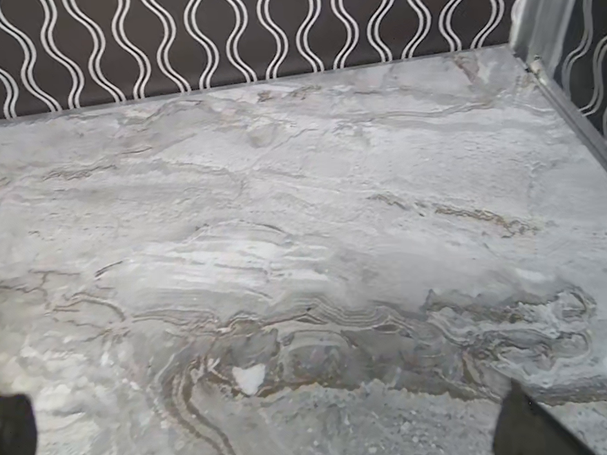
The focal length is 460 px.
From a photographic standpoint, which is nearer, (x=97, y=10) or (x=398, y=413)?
(x=398, y=413)

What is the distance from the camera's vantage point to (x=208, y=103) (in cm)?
50.4

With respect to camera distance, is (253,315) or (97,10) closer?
(253,315)

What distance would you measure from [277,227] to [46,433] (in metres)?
0.202

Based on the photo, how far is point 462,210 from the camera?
0.383 metres

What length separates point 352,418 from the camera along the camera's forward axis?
0.954 feet

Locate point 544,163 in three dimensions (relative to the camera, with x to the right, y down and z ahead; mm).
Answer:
(204, -53, 403)

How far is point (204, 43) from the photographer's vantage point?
0.507 meters

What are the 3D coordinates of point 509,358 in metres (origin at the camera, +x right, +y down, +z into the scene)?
(0.126, 0.073, 0.306)

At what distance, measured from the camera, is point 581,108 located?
499mm

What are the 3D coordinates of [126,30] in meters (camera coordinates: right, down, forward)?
(-0.199, -0.207, 0.489)

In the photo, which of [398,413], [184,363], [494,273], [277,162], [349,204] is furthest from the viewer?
[277,162]

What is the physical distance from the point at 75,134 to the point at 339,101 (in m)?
0.291

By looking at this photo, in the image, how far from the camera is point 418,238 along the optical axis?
36.7 centimetres

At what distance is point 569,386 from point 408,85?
1.001 ft

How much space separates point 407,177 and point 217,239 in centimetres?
17.1

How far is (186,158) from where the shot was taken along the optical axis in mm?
450

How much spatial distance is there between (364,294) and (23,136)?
0.414 m

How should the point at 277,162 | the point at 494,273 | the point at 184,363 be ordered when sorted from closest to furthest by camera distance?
1. the point at 184,363
2. the point at 494,273
3. the point at 277,162

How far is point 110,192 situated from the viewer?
0.430 metres

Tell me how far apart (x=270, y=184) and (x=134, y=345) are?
0.549ft

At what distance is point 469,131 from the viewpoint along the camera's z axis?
43.9cm

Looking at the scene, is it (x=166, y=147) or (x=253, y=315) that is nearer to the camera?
(x=253, y=315)
